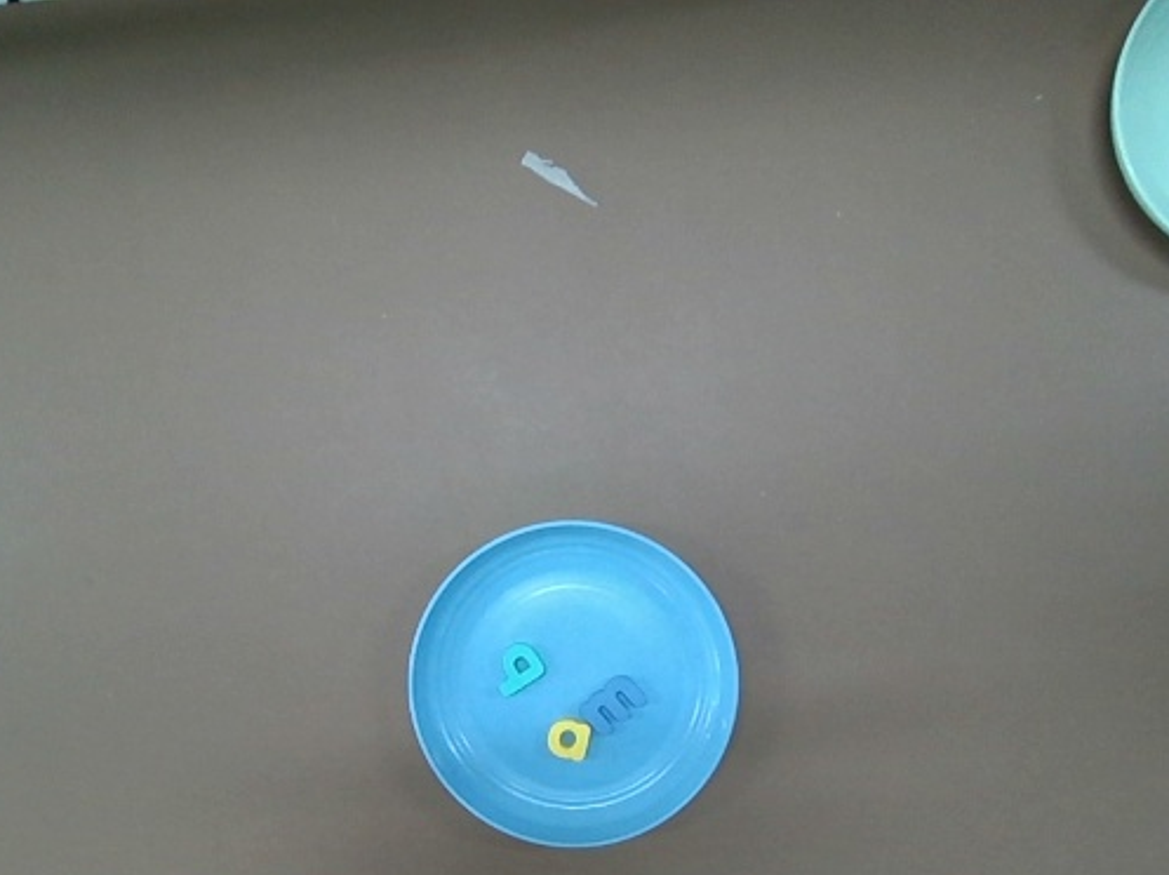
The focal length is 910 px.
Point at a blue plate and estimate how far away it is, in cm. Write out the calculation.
Location: (608, 608)
Edge pixels: (410, 684), (737, 684)
Apparent size = 737 − 410 = 327 px
Physical size ≈ 19.6 cm
Depth = focal length × physical size / apparent size = 910 × 19.6 / 327 = 54.5 cm
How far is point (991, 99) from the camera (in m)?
0.548
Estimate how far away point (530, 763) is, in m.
0.567
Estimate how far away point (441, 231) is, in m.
0.563
